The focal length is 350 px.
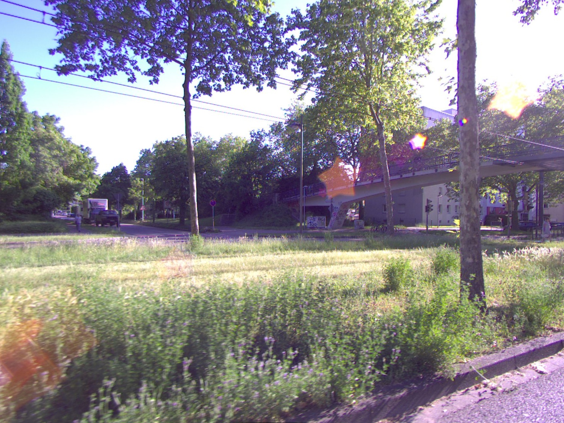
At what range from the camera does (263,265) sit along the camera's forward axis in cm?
915

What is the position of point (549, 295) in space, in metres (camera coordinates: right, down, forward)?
(3.60, 1.09, 4.73)

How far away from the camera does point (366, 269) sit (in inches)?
322

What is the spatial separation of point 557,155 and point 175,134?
116 feet

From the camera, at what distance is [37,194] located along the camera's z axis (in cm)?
3096

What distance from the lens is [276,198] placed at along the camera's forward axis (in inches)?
1758

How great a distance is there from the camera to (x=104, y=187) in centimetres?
6707

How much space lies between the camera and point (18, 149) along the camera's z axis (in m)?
26.9

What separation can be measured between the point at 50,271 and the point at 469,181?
793 cm

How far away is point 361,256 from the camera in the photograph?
11262 millimetres

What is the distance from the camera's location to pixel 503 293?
6.08 m

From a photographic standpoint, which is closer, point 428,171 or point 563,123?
point 428,171

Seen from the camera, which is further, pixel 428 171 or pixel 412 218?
pixel 412 218

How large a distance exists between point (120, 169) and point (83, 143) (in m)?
24.5

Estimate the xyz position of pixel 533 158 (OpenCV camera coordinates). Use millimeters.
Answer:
(15860, -3241, 22285)

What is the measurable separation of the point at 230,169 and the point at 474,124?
4326 cm

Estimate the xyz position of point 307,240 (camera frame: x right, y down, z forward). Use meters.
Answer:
(1.07, 1.18, 14.52)

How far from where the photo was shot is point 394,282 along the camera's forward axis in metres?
6.61

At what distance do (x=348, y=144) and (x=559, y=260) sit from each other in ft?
145

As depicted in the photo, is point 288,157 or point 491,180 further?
point 288,157

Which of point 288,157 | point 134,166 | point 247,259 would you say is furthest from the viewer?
point 134,166

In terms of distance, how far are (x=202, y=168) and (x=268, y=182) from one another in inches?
630

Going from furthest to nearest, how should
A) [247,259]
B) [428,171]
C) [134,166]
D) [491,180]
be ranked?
[134,166], [491,180], [428,171], [247,259]
